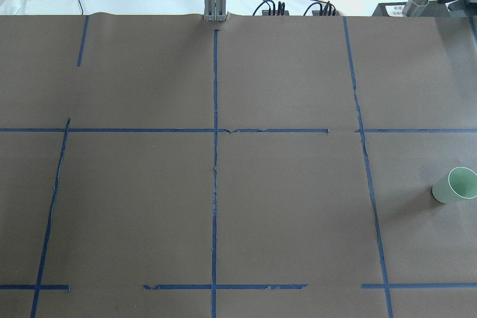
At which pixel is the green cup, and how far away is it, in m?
(462, 182), 0.807 m
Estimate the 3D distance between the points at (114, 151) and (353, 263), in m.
0.658
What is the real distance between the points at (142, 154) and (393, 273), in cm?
67.7
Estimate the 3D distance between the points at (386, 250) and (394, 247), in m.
0.023
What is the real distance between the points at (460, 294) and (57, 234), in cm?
94.8
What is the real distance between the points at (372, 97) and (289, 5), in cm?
49.2
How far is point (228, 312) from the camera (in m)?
0.737
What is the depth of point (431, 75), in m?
0.976
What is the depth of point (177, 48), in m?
0.990
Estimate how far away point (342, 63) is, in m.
0.981
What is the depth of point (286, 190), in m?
0.838
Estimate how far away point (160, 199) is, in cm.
82.9
